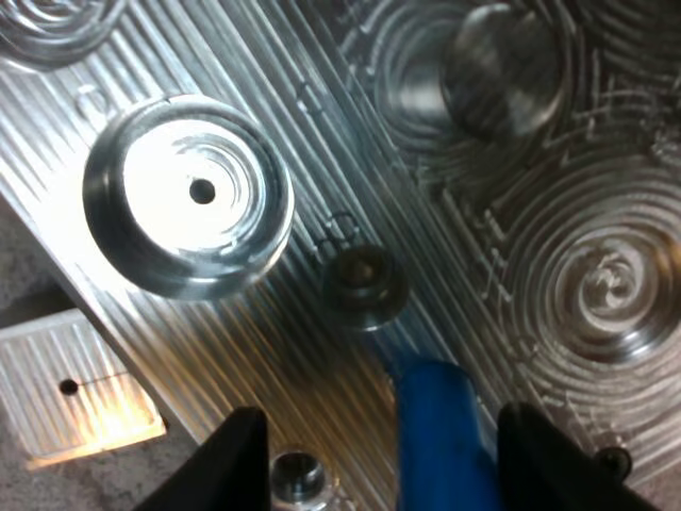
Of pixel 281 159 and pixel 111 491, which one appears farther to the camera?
pixel 111 491

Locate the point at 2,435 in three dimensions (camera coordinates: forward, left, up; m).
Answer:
(0.200, 0.106, -0.052)

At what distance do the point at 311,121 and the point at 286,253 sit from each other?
27 millimetres

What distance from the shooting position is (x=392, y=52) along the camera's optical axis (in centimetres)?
12.4

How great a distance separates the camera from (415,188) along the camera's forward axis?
0.132 m

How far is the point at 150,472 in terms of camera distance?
20.8 centimetres

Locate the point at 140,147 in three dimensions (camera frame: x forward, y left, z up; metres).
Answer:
(0.128, 0.041, 0.023)

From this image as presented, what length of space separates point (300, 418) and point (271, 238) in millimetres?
41

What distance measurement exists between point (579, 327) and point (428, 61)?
66 millimetres

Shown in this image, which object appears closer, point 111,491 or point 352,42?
point 352,42

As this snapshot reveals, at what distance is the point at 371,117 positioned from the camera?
0.128m

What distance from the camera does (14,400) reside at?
0.552 ft

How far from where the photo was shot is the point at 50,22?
122 millimetres

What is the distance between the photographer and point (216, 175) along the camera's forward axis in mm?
132

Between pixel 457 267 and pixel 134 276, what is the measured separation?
2.64 inches

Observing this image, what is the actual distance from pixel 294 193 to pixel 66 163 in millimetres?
44

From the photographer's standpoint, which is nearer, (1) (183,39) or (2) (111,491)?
(1) (183,39)

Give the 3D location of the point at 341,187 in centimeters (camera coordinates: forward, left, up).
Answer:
(13.1, 0.2, 1.6)

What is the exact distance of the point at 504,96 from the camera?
12.8cm

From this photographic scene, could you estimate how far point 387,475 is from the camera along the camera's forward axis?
0.488ft

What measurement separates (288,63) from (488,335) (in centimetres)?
7.1
